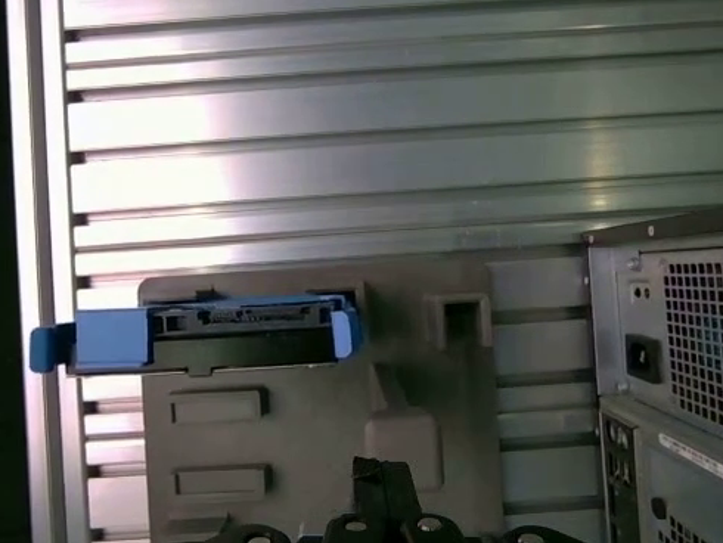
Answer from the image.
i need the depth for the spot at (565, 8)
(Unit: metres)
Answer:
0.373 meters
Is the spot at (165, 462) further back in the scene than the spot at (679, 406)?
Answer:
yes
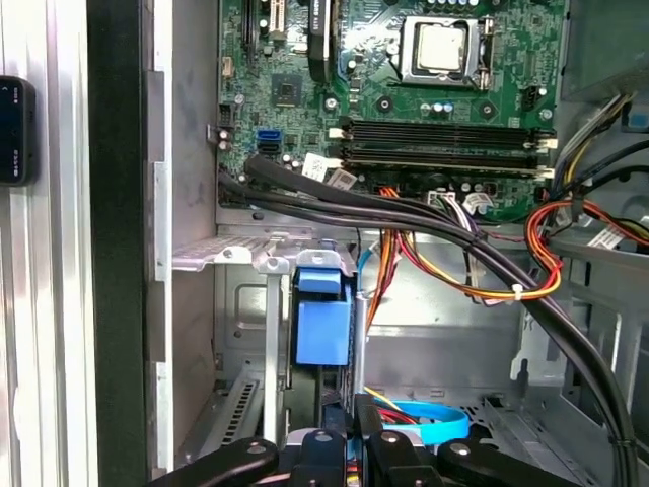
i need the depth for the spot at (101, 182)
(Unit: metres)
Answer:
0.141 meters
